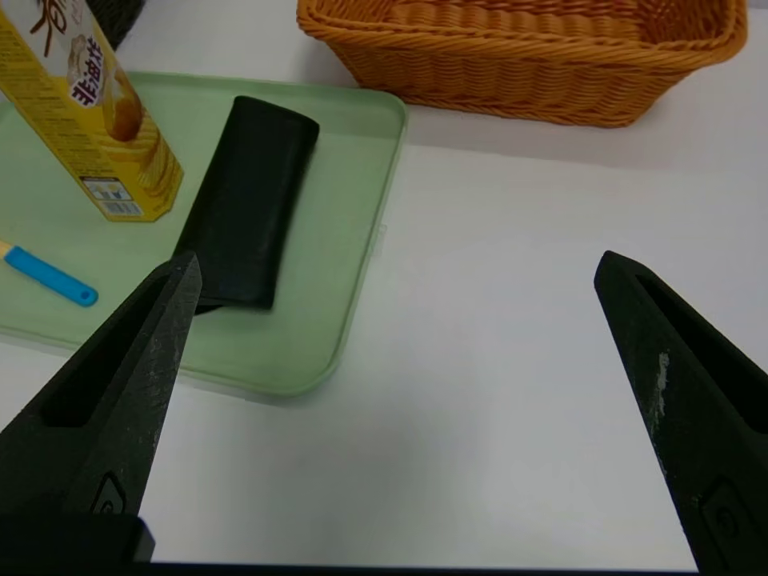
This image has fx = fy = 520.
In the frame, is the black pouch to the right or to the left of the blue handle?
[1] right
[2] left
[1] right
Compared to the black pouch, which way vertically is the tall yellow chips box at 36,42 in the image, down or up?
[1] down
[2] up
[2] up
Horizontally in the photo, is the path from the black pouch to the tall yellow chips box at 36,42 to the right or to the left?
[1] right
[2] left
[2] left
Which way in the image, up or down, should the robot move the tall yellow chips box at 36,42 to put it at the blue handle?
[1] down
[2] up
[1] down
